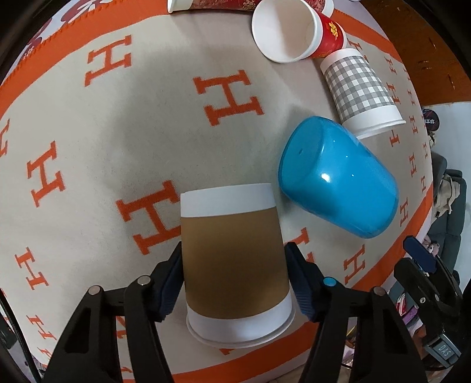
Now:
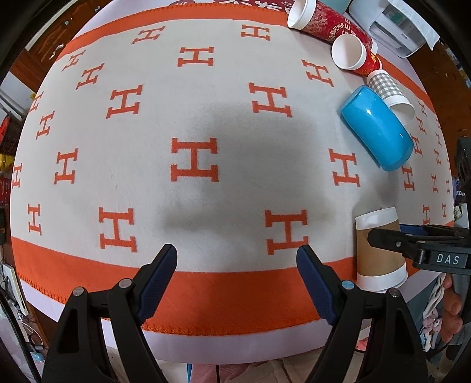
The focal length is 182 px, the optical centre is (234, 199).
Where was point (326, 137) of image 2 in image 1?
hidden
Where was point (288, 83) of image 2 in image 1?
[175, 162]
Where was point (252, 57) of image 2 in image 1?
[105, 132]
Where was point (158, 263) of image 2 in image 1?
on the gripper
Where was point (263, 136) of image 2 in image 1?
hidden
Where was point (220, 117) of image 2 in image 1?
[113, 277]
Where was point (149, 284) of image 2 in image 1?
on the gripper
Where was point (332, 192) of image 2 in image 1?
hidden
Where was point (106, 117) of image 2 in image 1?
[31, 287]
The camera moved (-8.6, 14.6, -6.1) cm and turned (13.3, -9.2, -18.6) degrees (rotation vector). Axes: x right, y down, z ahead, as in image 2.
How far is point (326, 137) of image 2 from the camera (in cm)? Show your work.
In image 1: hidden, so can't triangulate
Depth by eye ~ 19.2 cm
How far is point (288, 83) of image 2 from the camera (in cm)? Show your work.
In image 1: (175, 162)
Lens distortion: too large to triangulate
Depth by eye ~ 19.3 cm
